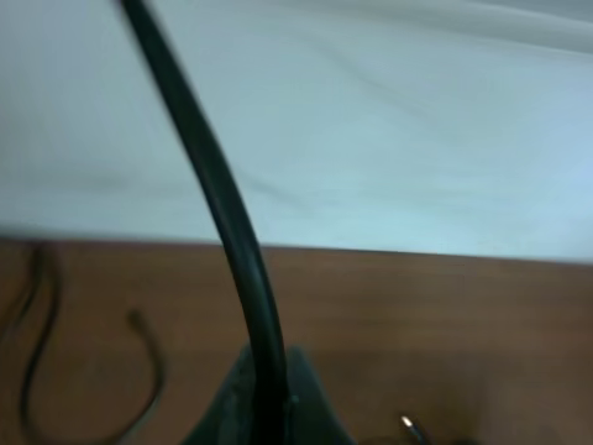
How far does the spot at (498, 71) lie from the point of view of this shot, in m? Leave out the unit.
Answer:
0.337
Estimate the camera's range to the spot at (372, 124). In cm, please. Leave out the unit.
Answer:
37.8
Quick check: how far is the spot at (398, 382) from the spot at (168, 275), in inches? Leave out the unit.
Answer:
13.1
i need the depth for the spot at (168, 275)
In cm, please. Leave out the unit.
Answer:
52.3
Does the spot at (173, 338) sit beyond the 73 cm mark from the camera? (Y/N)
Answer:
N.
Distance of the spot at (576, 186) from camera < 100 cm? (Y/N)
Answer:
Y.
